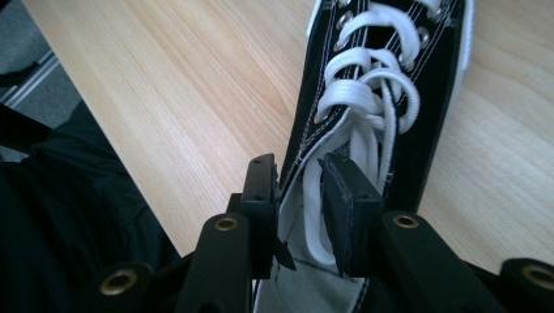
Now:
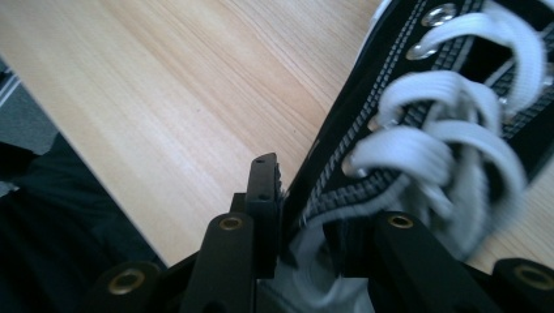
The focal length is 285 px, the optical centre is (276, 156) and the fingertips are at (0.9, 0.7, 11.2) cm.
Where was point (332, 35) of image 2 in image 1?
[293, 41]
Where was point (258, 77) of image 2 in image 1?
[235, 67]
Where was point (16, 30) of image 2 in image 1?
[60, 19]
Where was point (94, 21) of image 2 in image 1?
[119, 16]
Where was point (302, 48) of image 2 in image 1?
[270, 49]
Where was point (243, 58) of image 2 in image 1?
[226, 52]
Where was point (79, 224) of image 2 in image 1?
[83, 180]
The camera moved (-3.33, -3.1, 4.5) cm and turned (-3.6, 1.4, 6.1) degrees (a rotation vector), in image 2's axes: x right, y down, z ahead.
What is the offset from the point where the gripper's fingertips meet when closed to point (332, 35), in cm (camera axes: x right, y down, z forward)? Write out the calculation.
Same point in image 1: (293, 41)
Lens distortion: small
Without the rotation = (293, 41) rotated by (3.6, -1.4, -6.1) degrees = (273, 19)
Shift in x = 273 - 332 = -59 px
Pixels from centre = 273 - 276 = -3 px
Depth = (focal length * move right - pixels from centre * move ahead) / shift = (285 * (-3.33) - (-3) * 4.5) / (-59) = (-949.05 - (-13.5)) / (-59) = -935.55 / (-59) = 15.9 cm
Right of the camera = (x - centre x) * depth / focal length = (332 - 276) * 15.9 / 285 = 3.1 cm
Down from the camera = (y - centre y) * depth / focal length = (35 - 156) * 15.9 / 285 = -6.8 cm
From the fingertips = (right, down, depth) - fingertips = (3.1, -6.8, 15.9) - (0.9, 0.7, 11.2) = (2.2, -7.5, 4.7) cm
Between the fingers? no
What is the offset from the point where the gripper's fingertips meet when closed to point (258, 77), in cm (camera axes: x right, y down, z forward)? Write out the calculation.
Same point in image 1: (235, 67)
Lens distortion: small
Without the rotation = (235, 67) rotated by (3.6, -1.4, -6.1) degrees = (216, 52)
Shift in x = 216 - 258 = -42 px
Pixels from centre = 216 - 276 = -60 px
Depth = (focal length * move right - pixels from centre * move ahead) / shift = (285 * (-3.33) - (-60) * 4.5) / (-42) = (-949.05 - (-270)) / (-42) = -679.05 / (-42) = 16.2 cm
Right of the camera = (x - centre x) * depth / focal length = (258 - 276) * 16.2 / 285 = -1.0 cm
Down from the camera = (y - centre y) * depth / focal length = (77 - 156) * 16.2 / 285 = -4.5 cm
From the fingertips = (right, down, depth) - fingertips = (-1.0, -4.5, 16.2) - (0.9, 0.7, 11.2) = (-1.9, -5.2, 5.0) cm
Between the fingers? no
